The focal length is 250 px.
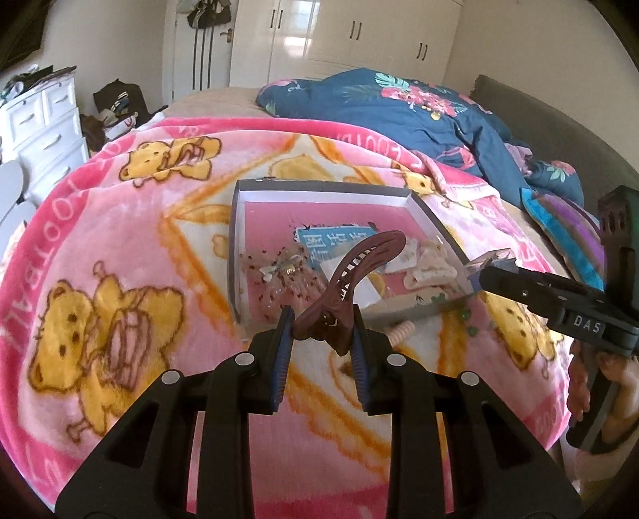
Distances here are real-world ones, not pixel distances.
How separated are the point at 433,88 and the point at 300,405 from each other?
1.312m

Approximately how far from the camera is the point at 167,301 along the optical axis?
21.5cm

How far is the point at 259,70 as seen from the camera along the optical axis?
189.7 cm

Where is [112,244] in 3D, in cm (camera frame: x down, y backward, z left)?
(-1.4, -23.8, 27.2)

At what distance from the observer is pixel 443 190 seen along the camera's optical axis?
0.489 m

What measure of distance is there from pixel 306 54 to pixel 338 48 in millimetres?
333

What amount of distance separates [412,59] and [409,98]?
234.0 cm

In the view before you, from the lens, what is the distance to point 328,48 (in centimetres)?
181.3

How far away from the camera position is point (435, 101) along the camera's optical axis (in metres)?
0.529

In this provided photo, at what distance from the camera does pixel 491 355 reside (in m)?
0.230

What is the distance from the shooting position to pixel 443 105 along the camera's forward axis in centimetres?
52.6

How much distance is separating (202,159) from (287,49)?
2272 millimetres

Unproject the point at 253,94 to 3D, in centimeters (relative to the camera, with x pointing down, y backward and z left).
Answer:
(-82.6, -104.6, 34.1)

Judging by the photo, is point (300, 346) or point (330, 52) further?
point (330, 52)

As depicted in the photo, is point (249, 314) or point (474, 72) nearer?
point (249, 314)

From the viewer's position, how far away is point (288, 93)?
682mm

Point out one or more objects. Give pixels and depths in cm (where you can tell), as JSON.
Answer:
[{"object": "dark blue floral duvet", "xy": [419, 107], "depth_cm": 52.7}, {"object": "pink bear blanket", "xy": [119, 247], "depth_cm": 23.8}, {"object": "flecked clear packet", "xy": [280, 276]}, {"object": "maroon hair clip", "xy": [358, 264]}, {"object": "shallow grey box", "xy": [320, 187], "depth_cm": 36.9}]

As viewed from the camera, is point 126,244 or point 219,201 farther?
point 219,201
